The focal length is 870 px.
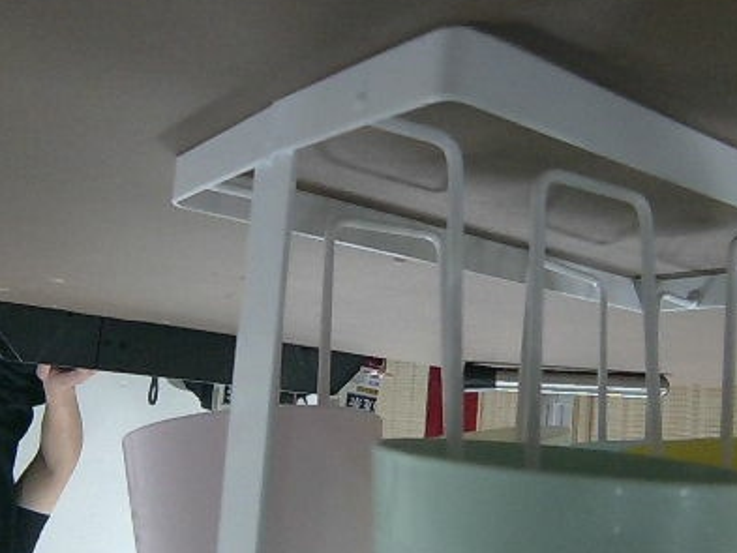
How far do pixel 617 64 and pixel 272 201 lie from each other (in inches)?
3.31

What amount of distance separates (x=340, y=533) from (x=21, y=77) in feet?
0.461

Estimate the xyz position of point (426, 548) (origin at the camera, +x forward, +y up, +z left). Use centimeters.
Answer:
(15.0, -4.7, -1.0)

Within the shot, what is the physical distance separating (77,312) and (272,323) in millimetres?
593

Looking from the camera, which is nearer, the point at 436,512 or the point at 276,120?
the point at 436,512

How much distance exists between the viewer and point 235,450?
0.202 m

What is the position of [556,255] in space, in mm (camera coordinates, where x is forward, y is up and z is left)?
(355, 8, -77)

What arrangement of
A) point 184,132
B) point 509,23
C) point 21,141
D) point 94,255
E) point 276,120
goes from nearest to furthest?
point 509,23 < point 276,120 < point 184,132 < point 21,141 < point 94,255

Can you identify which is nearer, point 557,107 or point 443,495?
point 443,495

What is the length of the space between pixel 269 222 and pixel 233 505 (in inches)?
2.61

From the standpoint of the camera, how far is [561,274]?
348 millimetres

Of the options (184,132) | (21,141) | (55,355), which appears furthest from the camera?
(55,355)

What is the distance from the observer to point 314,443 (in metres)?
0.230

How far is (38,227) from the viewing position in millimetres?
400

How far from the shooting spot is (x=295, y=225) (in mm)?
288

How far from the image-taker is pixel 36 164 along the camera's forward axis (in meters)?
0.291

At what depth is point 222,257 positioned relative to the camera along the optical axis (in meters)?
0.433

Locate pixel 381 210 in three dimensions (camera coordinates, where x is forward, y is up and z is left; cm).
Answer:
(30.9, 2.3, -0.5)

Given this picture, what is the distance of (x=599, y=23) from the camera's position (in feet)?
0.525

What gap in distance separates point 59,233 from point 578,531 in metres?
0.326

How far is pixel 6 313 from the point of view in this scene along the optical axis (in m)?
0.715

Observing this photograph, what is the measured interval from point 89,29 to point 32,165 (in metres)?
0.124

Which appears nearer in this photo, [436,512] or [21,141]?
[436,512]
